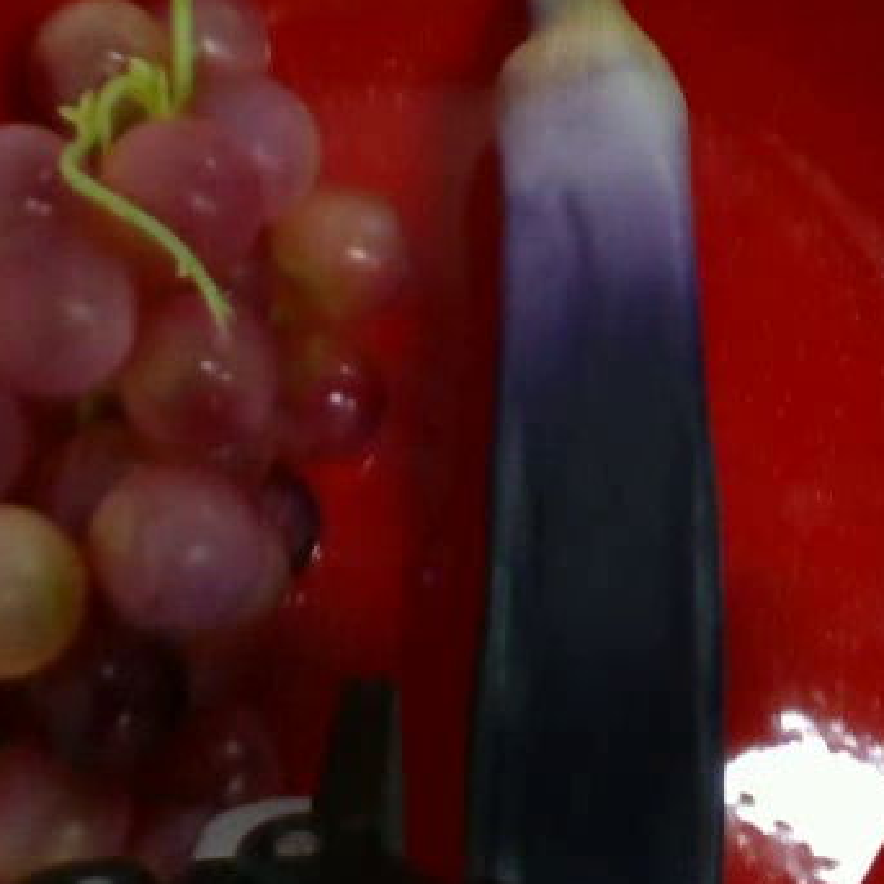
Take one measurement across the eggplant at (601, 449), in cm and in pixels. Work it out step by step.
Real size ≈ 3.0 cm
Opposite edges: (496, 449), (710, 449)
Size in pixels = 710 - 496 = 214 px
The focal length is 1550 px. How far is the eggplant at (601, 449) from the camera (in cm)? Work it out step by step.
Distance from the camera = focal length × real size / size in pixels = 1550 × 3.0 / 214 = 21.7 cm
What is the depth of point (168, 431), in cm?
19.9
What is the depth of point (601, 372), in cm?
22.1
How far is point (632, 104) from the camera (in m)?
0.23
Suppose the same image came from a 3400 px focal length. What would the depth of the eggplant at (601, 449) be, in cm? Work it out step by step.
Distance from the camera = focal length × real size / size in pixels = 3400 × 3.0 / 214 = 47.7 cm
